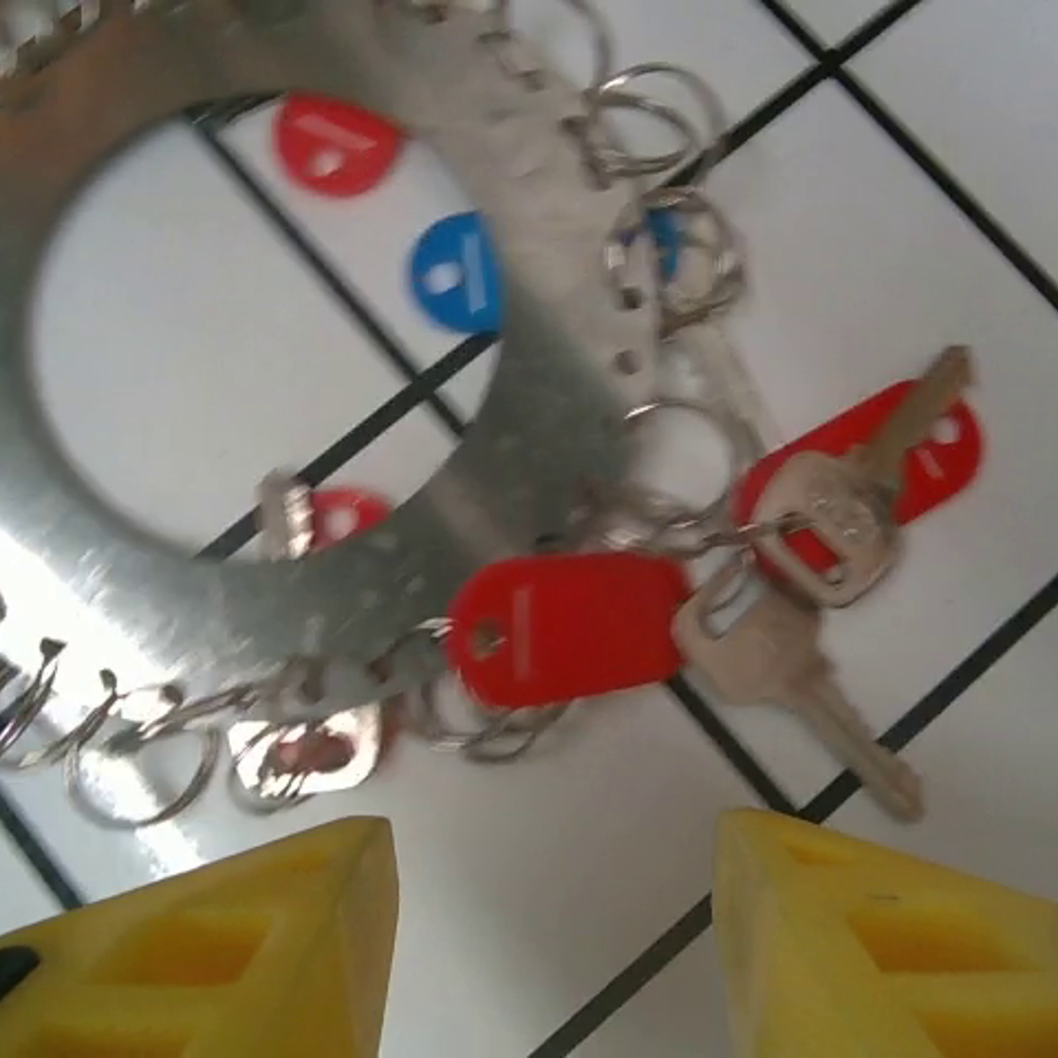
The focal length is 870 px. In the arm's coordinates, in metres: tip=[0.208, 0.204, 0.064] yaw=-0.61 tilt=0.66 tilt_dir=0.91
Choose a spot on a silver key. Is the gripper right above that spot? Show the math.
Silver key: pixel (801, 673)
Spot straight below the gripper: (540, 807)
Offset right in the picture: about 0.044 m
Offset up in the picture: about 0.021 m
Picture right, in the arm's axes = (cos(yaw), sin(yaw)) = (cos(-0.61), sin(-0.61)) = (0.820, -0.573)
Picture up, in the arm's axes = (-sin(yaw), cos(yaw)) = (0.573, 0.820)
Move = offset right * picture right + offset up * picture up = 0.044 * (0.820, -0.573) + 0.021 * (0.573, 0.820) = (0.048, -0.008) m
New position = tip + move = (0.208, 0.204) + (0.048, -0.008) = (0.256, 0.196) m
Distance to move = sqrt(0.048^2 + (-0.008)^2) = 0.049 m
Lined up (within 0.02 m)? 0.049 >= 0.02, so no
